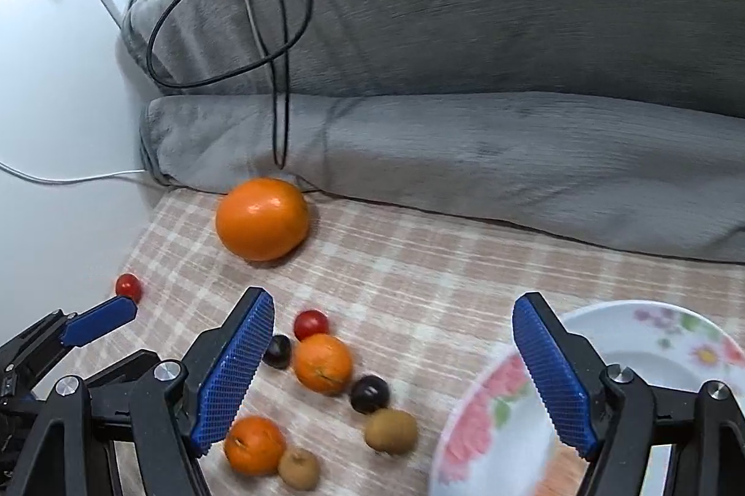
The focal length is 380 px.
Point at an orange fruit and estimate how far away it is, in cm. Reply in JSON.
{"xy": [263, 220], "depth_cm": 26.6}
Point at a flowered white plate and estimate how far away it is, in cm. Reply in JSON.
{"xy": [498, 438], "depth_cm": 15.7}
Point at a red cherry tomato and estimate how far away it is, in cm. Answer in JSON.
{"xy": [311, 322], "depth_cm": 23.3}
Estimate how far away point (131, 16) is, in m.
0.315
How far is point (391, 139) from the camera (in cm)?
25.2
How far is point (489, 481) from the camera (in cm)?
14.5
